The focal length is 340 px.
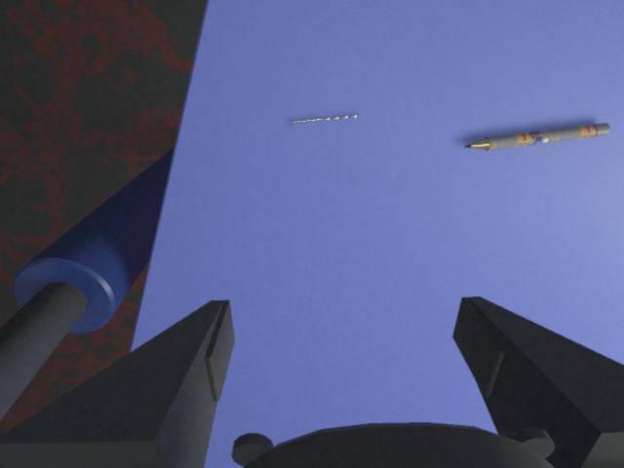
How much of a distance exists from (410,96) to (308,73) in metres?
0.089

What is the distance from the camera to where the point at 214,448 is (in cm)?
47.9

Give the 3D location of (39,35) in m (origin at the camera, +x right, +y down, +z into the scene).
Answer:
(-0.629, -0.458, 0.782)

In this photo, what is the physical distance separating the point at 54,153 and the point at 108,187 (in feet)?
0.493

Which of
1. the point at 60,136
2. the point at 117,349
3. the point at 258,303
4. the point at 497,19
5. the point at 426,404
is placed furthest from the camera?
the point at 117,349

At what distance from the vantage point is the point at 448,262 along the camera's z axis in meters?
0.370

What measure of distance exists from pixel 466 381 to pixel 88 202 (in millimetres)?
1029

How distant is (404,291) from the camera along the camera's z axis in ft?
1.254

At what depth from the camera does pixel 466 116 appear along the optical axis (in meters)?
0.301

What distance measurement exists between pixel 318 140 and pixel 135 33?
759 mm

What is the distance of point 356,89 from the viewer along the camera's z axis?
28.2 centimetres

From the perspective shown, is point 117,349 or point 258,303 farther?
point 117,349

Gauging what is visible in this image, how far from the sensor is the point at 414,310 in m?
0.396

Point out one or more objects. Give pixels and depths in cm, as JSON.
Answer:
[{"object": "marker", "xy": [541, 136], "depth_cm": 30.3}]

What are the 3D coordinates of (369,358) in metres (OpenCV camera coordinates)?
(0.072, 0.156, 0.425)

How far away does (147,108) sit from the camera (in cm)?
87.1

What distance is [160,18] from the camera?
78.7 cm
